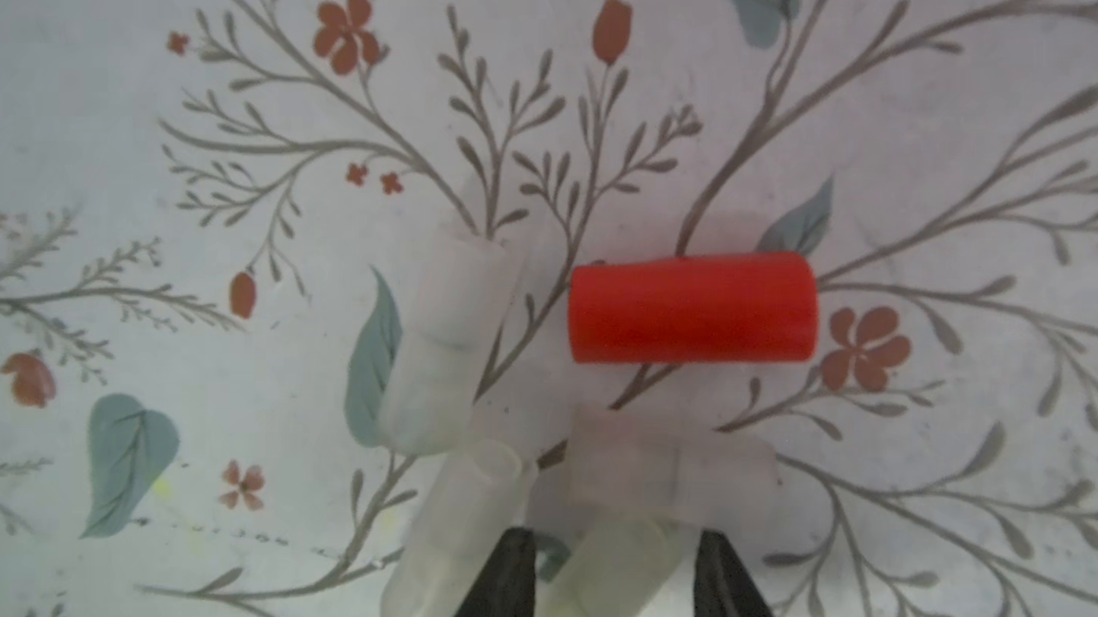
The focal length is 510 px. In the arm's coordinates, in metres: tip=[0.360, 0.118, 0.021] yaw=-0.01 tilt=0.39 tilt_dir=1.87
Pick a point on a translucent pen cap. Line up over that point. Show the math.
Translucent pen cap: at (682, 472)
Where the gripper would land: (611, 546)
Offset right in the image ≈ 0.013 m
Offset up in the image ≈ 0.014 m
Image right, in the arm's axes = (cos(yaw), sin(yaw)) = (cos(-0.01), sin(-0.01)) = (1.000, -0.010)
Image up, in the arm's axes = (-sin(yaw), cos(yaw)) = (0.010, 1.000)
Move = offset right × image right + offset up × image up = 0.013 × (1.000, -0.010) + 0.014 × (0.010, 1.000) = (0.013, 0.014) m
Target = tip + move = (0.360, 0.118) + (0.013, 0.014) = (0.373, 0.132) m
Length of the move = √(0.013² + 0.014²) = 0.019 m
Lined up before moving (within 0.02 m)? 0.019 < 0.02, so yes
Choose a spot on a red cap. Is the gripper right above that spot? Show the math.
Red cap: at (723, 307)
Where the gripper would land: (611, 546)
Offset right in the image ≈ 0.019 m
Offset up in the image ≈ 0.046 m
Image right, in the arm's axes = (cos(yaw), sin(yaw)) = (cos(-0.01), sin(-0.01)) = (1.000, -0.010)
Image up, in the arm's axes = (-sin(yaw), cos(yaw)) = (0.010, 1.000)
Move = offset right × image right + offset up × image up = 0.019 × (1.000, -0.010) + 0.046 × (0.010, 1.000) = (0.019, 0.046) m
Target = tip + move = (0.360, 0.118) + (0.019, 0.046) = (0.379, 0.164) m
Length of the move = √(0.019² + 0.046²) = 0.050 m
Lined up (within 0.02 m)? 0.050 ≥ 0.02, so no
